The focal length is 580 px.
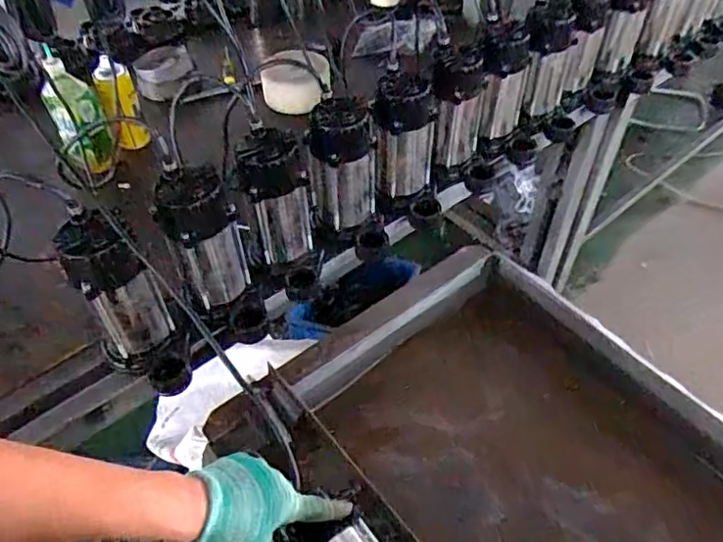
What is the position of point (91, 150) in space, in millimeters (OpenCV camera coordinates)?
(-501, -224, 1068)

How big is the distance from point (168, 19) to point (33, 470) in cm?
124.0

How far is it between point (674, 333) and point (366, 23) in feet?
4.603

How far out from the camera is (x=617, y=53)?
1244 mm

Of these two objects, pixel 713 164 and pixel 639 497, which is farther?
pixel 713 164

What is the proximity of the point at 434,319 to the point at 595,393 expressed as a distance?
264 millimetres

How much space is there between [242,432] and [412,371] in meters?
0.291

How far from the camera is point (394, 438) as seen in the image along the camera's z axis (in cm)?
92.2

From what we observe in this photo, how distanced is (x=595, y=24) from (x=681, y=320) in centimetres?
120.8

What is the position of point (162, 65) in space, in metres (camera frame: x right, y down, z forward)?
(-0.422, -0.436, 1.219)

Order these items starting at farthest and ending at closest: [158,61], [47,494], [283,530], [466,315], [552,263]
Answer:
1. [552,263]
2. [158,61]
3. [466,315]
4. [283,530]
5. [47,494]

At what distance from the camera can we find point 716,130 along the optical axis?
224.7 cm

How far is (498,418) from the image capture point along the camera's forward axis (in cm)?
90.1

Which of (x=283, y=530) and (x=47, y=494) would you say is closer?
(x=47, y=494)

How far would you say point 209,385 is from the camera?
4.602ft

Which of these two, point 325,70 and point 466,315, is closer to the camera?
point 466,315

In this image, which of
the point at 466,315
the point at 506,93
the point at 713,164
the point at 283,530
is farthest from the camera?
the point at 713,164

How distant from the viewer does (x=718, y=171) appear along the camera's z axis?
228.0 centimetres

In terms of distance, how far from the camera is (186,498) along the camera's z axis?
1.683ft

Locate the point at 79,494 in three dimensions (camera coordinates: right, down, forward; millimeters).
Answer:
(-229, 182, 469)

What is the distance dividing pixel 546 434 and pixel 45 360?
751 millimetres

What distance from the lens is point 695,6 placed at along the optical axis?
1336mm

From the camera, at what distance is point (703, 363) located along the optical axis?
73.24 inches
